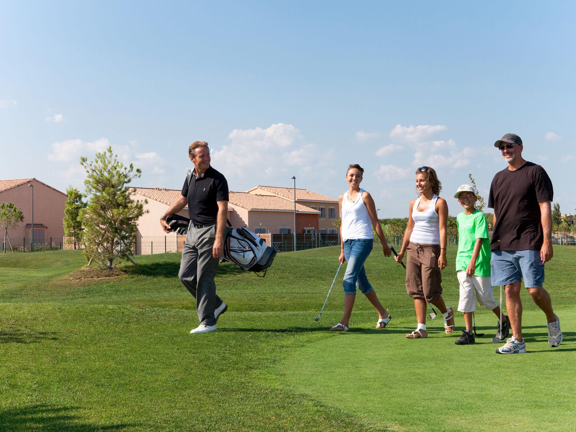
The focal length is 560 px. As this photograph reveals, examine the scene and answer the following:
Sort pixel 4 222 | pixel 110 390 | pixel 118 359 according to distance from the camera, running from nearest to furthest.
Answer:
pixel 110 390
pixel 118 359
pixel 4 222

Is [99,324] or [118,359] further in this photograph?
[99,324]

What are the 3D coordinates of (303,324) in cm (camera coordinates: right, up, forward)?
(22, -152, 784)

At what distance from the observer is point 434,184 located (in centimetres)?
699

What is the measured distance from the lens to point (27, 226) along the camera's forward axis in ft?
199

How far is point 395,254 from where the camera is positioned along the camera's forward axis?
791cm

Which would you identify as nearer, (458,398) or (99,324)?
(458,398)

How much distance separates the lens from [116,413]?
3582 millimetres

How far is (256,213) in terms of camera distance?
6038 cm

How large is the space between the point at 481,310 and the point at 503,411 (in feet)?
24.5

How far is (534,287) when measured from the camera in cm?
572

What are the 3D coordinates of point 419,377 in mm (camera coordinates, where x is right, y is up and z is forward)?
(1067, -1311, 4527)

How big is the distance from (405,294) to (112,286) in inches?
431

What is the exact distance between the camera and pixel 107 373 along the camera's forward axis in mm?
4625

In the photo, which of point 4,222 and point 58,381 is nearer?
point 58,381

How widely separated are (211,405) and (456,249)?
110 feet

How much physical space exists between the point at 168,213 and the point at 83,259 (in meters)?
29.4

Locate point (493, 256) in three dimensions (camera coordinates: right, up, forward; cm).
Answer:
(222, -44, 604)

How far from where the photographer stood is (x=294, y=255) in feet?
113

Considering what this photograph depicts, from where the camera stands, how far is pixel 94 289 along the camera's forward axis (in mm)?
20562

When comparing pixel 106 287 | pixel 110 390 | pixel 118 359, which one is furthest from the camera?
pixel 106 287

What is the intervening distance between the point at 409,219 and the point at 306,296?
975 centimetres

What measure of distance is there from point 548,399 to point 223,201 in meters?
4.22
